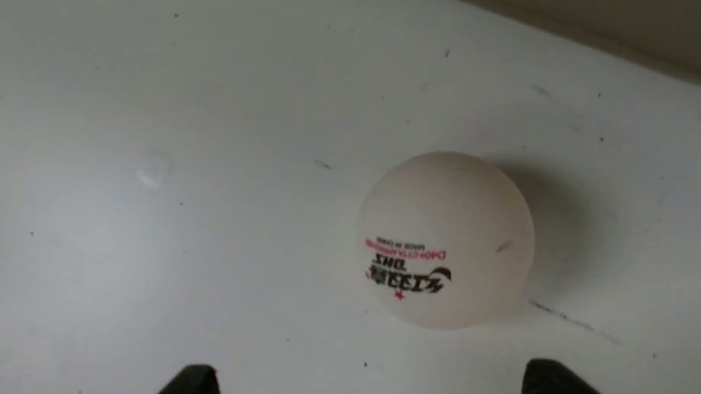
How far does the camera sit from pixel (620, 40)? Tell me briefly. Its depth is about 172 millimeters.
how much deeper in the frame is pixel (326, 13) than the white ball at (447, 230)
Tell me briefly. It's 46 millimeters deeper.
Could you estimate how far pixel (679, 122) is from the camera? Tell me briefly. Approximately 174 millimeters.
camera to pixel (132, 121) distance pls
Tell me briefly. Somewhere near 194 millimeters.
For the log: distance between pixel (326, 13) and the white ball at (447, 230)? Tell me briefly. They're about 77 millimeters apart.
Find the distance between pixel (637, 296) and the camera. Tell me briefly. Its depth is about 171 millimeters.
